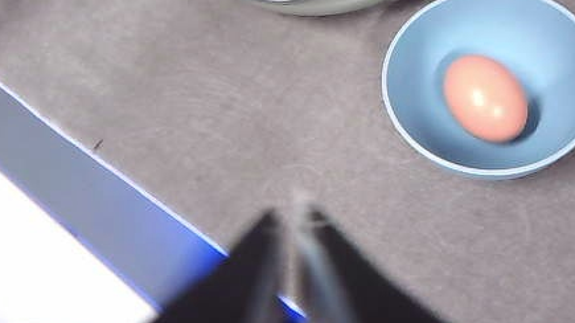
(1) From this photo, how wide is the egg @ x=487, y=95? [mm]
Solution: 59 mm
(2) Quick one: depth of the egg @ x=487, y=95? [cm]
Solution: 35.6 cm
